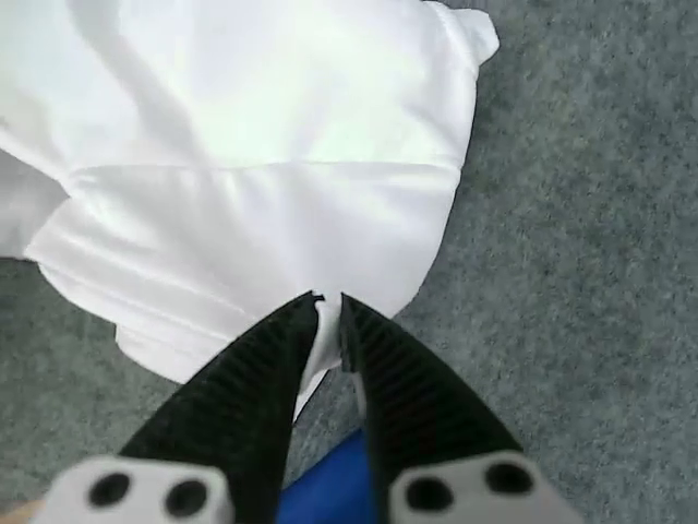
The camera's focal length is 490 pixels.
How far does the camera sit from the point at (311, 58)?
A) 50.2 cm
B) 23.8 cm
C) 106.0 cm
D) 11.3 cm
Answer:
B
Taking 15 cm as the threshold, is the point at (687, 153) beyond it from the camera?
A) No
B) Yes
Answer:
B
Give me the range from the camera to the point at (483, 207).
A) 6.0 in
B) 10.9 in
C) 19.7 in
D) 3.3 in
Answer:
B
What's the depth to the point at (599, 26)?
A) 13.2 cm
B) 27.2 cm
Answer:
B
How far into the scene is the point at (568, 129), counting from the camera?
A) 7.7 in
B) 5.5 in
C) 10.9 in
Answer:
C
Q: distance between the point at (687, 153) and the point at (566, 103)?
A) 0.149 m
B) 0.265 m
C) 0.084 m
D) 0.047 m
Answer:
C
